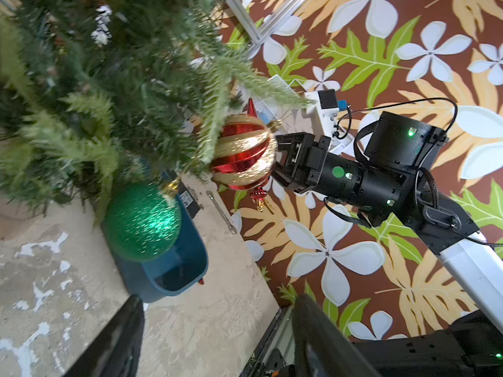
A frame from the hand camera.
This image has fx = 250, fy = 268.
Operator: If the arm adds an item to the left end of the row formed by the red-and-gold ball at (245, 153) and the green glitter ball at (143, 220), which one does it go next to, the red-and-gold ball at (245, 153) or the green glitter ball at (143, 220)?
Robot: the green glitter ball
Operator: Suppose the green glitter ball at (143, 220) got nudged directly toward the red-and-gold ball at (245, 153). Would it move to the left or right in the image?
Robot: right
